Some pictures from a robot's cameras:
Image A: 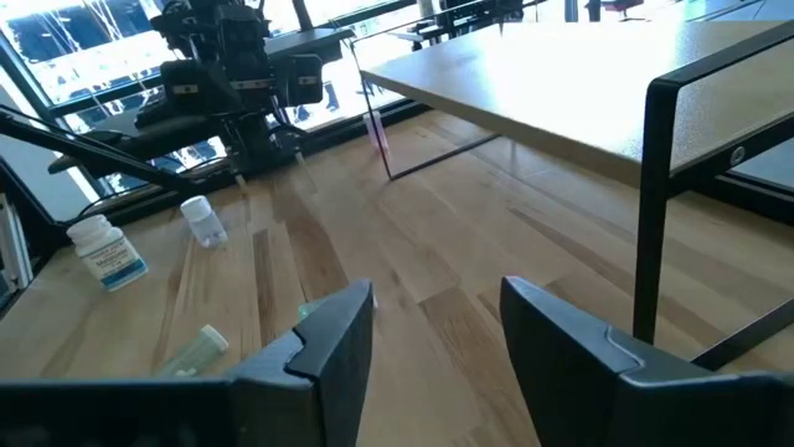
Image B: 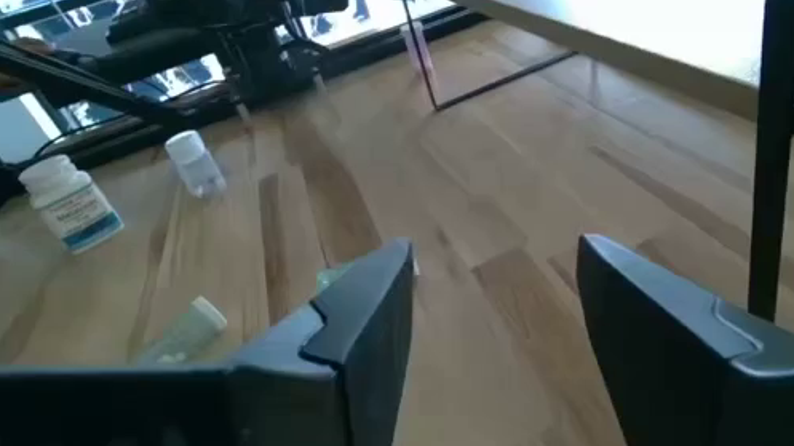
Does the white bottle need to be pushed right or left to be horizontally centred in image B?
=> Right.
